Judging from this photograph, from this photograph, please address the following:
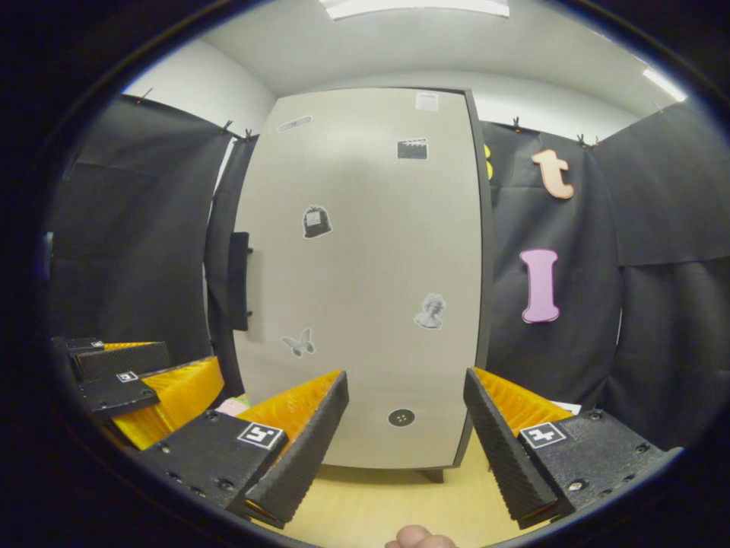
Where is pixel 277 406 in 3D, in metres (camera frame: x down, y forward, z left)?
(0.071, 0.096, 0.045)

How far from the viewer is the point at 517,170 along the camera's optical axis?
686 millimetres

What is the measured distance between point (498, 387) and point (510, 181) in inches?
33.78

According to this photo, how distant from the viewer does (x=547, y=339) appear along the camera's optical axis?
2.110 ft

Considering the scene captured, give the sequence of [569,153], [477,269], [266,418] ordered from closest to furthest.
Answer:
[266,418], [477,269], [569,153]

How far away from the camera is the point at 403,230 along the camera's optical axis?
0.23 meters

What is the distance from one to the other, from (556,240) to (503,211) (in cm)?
22.3

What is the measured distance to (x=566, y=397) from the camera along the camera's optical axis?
590mm

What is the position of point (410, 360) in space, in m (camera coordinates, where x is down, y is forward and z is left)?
(0.099, 0.228, -0.043)

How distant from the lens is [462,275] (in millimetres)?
225

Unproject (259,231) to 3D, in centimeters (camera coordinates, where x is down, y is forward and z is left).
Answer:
(-5.3, 25.4, 12.0)

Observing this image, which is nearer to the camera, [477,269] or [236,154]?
[477,269]

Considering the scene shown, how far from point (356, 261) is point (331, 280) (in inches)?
1.29

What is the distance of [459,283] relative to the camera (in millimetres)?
225

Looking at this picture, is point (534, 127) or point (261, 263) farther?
point (534, 127)

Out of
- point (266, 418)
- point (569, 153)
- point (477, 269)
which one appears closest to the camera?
point (266, 418)

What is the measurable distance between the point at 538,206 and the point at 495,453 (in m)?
0.88

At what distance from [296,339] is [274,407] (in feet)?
0.50

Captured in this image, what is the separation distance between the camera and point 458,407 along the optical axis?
0.22 m

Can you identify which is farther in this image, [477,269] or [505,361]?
[505,361]

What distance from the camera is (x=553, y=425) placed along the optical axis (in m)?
0.05

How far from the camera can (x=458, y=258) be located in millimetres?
226

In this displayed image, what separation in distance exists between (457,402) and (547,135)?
1.12m
